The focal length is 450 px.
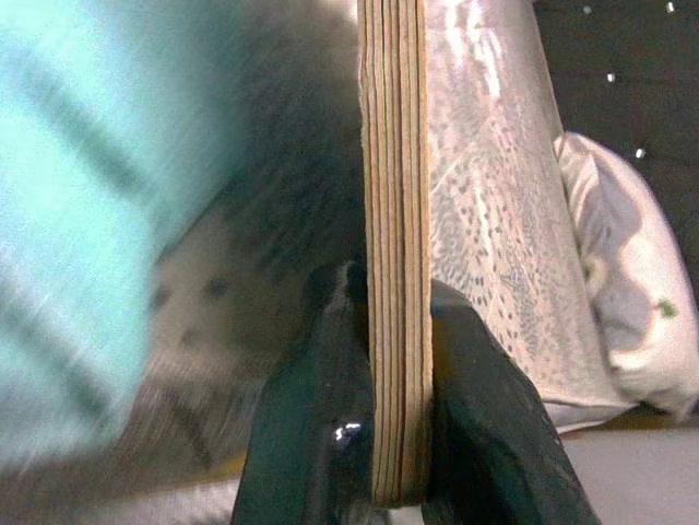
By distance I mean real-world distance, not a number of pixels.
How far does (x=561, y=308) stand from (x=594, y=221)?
0.423m

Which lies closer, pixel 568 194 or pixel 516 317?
pixel 516 317

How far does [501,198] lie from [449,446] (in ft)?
1.176

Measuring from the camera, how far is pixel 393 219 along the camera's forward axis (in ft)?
0.214

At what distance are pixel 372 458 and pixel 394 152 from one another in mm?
44

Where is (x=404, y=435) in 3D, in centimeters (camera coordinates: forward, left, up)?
(6.6, -0.7, -2.5)

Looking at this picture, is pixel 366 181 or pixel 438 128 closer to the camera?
pixel 366 181

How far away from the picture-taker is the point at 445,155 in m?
0.297

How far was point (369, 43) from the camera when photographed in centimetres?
6.8

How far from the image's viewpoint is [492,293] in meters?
0.302

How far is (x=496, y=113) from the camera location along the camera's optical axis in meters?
0.470

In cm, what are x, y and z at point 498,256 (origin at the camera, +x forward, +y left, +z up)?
(33.6, -10.8, 0.6)

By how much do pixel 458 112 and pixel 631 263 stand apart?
651 millimetres

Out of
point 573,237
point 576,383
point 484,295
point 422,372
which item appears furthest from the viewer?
point 573,237

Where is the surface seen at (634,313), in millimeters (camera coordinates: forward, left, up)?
(783, -488, -85)

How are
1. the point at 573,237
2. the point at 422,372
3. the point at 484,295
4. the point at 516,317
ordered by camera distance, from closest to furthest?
the point at 422,372, the point at 484,295, the point at 516,317, the point at 573,237

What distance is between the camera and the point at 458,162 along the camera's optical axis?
12.44 inches

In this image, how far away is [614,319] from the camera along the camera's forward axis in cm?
76.6

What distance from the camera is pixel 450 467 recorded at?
2.41 inches

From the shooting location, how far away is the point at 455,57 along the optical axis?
1.300 feet
